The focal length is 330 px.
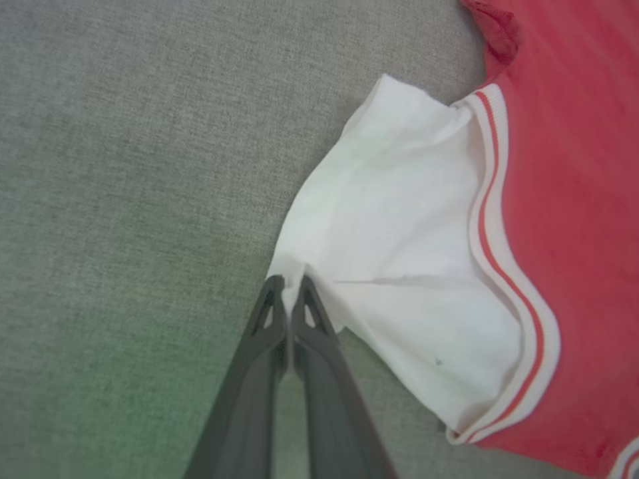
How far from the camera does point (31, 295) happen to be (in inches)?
3.78

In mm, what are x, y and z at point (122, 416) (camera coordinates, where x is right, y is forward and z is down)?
(-63, 100, 57)

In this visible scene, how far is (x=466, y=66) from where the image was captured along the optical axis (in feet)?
0.511

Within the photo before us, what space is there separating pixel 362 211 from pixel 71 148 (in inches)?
4.13

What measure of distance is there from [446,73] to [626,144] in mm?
117

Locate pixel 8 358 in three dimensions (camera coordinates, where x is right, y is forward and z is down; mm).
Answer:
(-97, 93, 38)

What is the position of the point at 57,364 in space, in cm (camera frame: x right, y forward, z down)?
(-8.3, 9.6, 4.0)

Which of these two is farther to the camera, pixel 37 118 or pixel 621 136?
pixel 621 136

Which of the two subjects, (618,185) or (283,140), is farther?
(618,185)

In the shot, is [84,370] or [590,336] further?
[590,336]

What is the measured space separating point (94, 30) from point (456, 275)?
16.9 cm

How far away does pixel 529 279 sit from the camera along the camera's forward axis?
0.145 meters

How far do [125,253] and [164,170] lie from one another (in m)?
0.031

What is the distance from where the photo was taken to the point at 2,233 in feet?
0.314

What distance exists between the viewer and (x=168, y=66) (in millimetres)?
117

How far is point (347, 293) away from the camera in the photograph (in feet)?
0.370

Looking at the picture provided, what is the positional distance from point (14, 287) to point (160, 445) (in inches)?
2.72

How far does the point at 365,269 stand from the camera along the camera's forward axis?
12.0cm

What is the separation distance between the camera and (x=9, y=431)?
0.091 meters

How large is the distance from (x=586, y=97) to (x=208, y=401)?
23.2 centimetres

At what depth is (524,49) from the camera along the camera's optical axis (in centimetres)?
15.9
